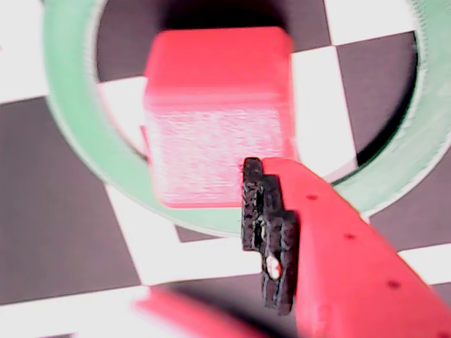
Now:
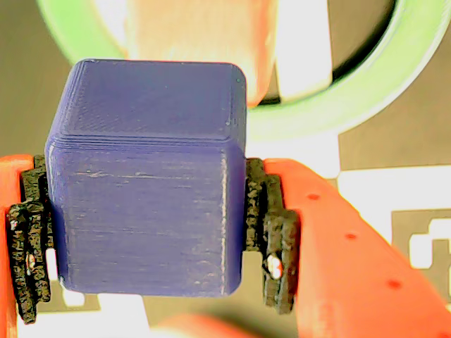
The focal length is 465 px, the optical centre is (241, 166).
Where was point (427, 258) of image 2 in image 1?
out of view
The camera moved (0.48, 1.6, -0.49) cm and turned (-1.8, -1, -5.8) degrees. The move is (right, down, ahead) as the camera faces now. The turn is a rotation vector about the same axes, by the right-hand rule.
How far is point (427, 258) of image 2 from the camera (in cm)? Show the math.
Same point in image 1: out of view, so can't triangulate
Depth by eye ≈ 11.2 cm
